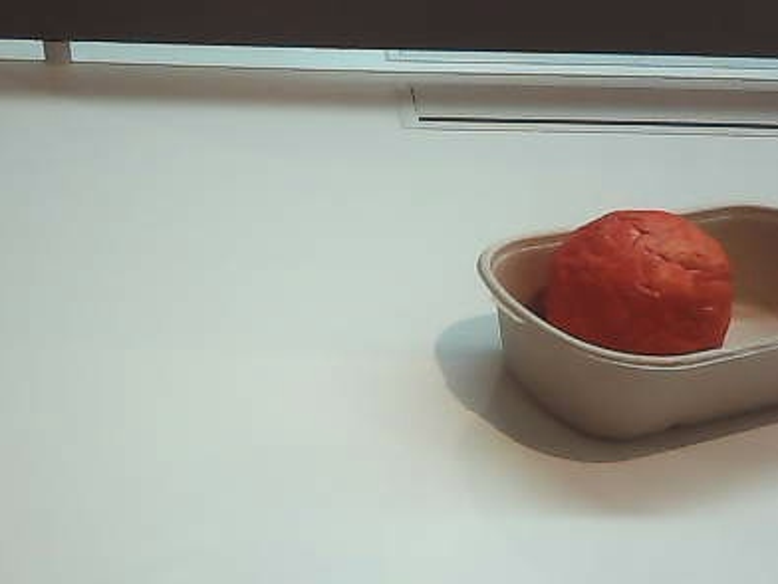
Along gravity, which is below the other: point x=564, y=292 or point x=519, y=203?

point x=519, y=203

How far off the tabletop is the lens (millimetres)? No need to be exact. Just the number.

224

